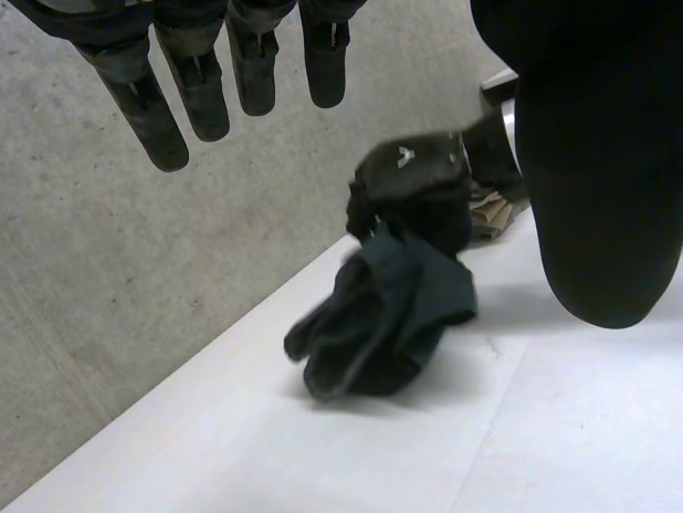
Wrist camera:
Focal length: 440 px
Give me the depth of the point at x=184, y=433. Round it. Don't use digits.
Answer:
Fifty-two centimetres
The dark cloth at x=382, y=318 closer than 25 centimetres to the lens?
Answer:
No
The point at x=351, y=84 farther than the point at x=274, y=443 by? Round it. Don't use digits.
Answer:
Sixty-eight centimetres
In this picture, how far from the camera is the point at x=66, y=357? Round it. Don't use digits.
Answer:
Sixty-one centimetres
Which of the two, the point at x=84, y=271 or the point at x=598, y=457, is further from the camera?
Answer:
The point at x=84, y=271
Let me know the depth of the point at x=552, y=469. Round it. Don't use digits.
Answer:
Thirty centimetres
What is the Euclidean distance between the dark cloth at x=382, y=318 and the point at x=552, y=469? Round it. Don't use digits.
Answer:
Seventeen centimetres
